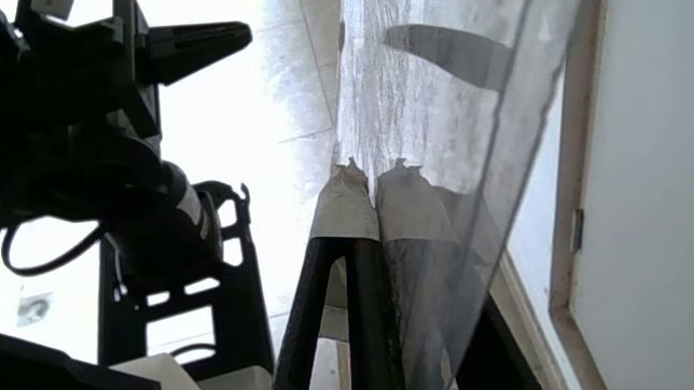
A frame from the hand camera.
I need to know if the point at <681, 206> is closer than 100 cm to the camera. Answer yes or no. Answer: yes
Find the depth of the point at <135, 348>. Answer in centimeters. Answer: Depth: 51.2 cm.
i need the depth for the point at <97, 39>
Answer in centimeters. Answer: It's 40.4 cm away.
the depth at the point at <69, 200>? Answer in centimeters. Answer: Estimated at 44.8 cm.
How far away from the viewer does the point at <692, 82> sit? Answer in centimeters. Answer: Roughly 62.3 cm from the viewpoint.
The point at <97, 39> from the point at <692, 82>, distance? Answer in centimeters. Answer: Approximately 50.0 cm.
